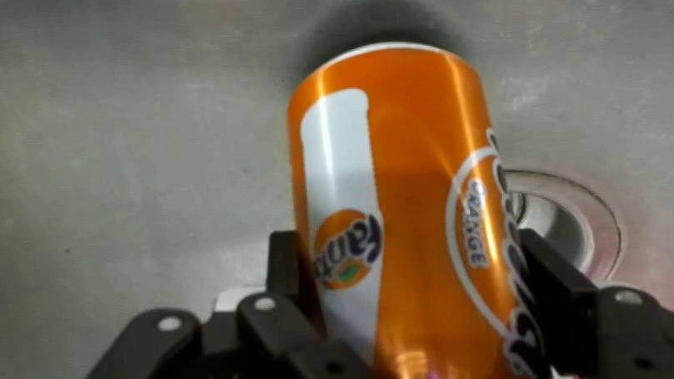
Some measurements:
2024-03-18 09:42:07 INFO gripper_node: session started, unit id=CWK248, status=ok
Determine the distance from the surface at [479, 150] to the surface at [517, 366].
around 2.0 inches
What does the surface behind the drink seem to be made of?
Metal, likely stainless steel
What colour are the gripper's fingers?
The gripper's fingers are black.
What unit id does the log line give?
CWK248
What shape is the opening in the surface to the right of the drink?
The opening is round.
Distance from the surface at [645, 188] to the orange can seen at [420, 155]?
around 4.9 inches
